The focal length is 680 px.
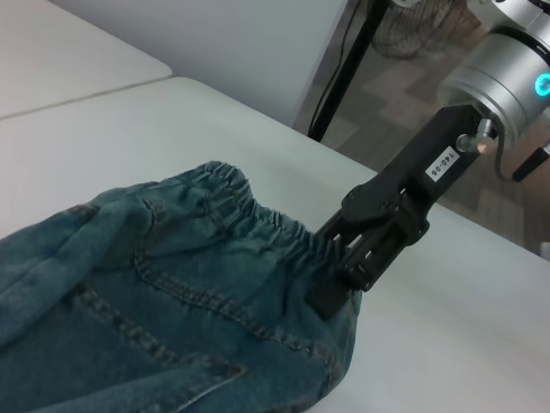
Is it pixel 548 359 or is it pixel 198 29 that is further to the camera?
pixel 198 29

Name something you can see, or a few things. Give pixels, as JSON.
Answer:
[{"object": "elastic band", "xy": [255, 215]}]

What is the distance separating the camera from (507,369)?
49.6cm

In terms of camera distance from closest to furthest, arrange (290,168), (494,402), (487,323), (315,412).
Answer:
(315,412) < (494,402) < (487,323) < (290,168)

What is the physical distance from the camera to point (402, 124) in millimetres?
3198

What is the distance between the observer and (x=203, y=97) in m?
0.75

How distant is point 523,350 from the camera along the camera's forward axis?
0.53 meters

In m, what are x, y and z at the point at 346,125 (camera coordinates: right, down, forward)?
(0.300, -0.339, 2.866)

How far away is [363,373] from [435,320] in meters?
0.12

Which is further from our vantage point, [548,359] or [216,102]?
[216,102]

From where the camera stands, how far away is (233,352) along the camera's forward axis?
0.36 metres

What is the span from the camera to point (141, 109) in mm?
648

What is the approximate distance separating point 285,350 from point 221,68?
0.50 metres

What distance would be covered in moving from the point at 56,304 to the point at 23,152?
19.5 cm

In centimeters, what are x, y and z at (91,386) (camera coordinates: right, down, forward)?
(-8.3, 8.2, 31.2)

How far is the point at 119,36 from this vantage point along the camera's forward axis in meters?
0.83

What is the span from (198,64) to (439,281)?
0.41 m

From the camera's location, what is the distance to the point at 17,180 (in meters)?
0.46
